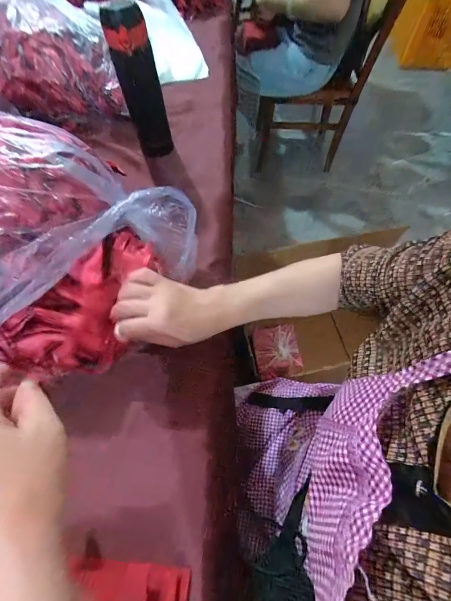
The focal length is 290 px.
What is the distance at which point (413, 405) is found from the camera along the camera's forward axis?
0.216m

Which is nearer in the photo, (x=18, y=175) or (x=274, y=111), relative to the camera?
(x=18, y=175)

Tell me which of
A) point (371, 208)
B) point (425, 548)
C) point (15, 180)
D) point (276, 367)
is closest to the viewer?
point (425, 548)

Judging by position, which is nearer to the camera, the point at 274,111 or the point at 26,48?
the point at 26,48

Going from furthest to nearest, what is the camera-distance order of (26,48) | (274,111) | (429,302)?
(274,111) > (26,48) > (429,302)

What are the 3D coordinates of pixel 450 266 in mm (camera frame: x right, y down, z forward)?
(179, -26, 221)

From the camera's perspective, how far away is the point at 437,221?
142.4cm

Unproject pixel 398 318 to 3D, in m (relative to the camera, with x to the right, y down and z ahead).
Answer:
(0.167, 0.018, 0.272)

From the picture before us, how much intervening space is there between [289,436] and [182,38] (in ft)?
3.404

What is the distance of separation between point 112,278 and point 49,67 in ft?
1.531

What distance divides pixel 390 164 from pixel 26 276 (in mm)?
1824

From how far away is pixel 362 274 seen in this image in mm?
342

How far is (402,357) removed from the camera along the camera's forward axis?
0.261 m

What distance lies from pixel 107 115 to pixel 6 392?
1.929 feet

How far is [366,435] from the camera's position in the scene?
22.1 cm

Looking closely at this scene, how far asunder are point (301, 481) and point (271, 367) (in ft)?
1.620

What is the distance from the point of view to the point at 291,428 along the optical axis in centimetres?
50.6

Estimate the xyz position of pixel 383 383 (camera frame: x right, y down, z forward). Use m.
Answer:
(0.141, 0.074, 0.252)

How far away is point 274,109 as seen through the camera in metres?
1.314

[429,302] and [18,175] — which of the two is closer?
[429,302]

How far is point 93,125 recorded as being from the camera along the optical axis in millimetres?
624

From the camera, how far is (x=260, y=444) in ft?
1.739

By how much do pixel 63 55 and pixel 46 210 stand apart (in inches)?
17.24
